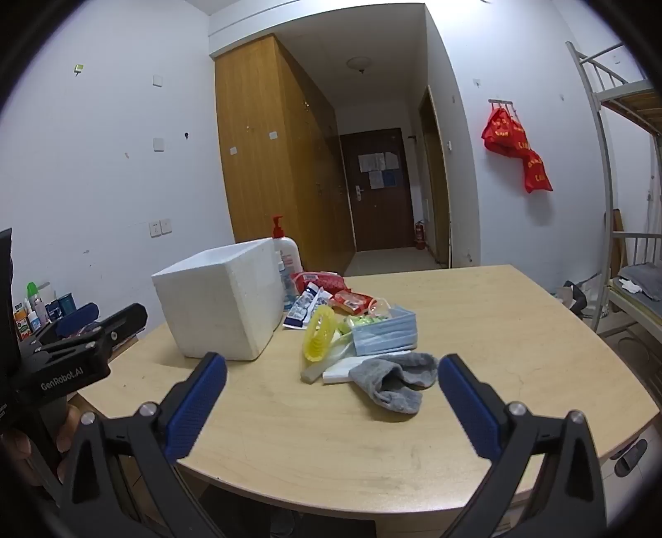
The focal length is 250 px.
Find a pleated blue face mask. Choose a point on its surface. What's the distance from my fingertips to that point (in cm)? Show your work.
Where the fingertips would meet: at (333, 351), depth ≈ 12.9 cm
Pleated blue face mask: at (396, 333), depth ≈ 33.6 cm
Forward = object depth − fingertip depth = 33.6 − 12.9 = 20.7 cm
Right of the fingertips ≈ 8.8 cm
Down from the fingertips ≈ 3.5 cm
Distance = √(forward² + right² + down²) = √(20.7² + 8.8² + 3.5²) = 22.8 cm
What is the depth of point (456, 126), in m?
1.448
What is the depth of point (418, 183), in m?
3.772
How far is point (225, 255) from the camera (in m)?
0.490
